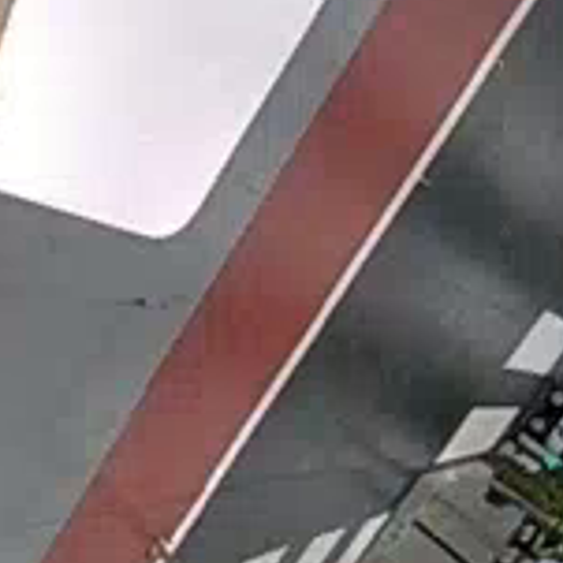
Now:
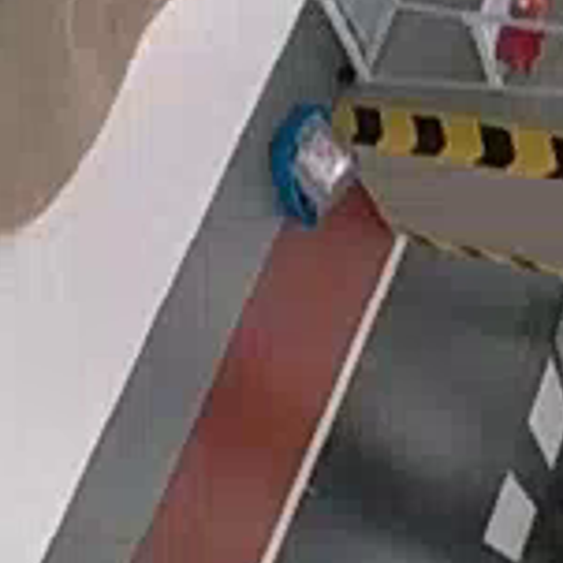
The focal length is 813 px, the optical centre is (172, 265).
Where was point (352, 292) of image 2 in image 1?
out of view
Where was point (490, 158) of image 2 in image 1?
out of view
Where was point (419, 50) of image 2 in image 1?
out of view
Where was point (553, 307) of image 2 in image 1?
out of view
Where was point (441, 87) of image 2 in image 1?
out of view
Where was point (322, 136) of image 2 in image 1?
out of view
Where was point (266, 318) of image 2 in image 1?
out of view
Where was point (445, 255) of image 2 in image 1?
out of view
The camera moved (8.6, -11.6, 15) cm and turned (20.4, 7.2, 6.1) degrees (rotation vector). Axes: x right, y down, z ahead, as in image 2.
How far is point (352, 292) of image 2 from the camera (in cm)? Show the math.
Same point in image 1: out of view, so can't triangulate
Estimated depth ≈ 292.3 cm
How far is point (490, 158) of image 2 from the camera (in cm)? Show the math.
Same point in image 1: out of view, so can't triangulate
Estimated depth ≈ 218.0 cm
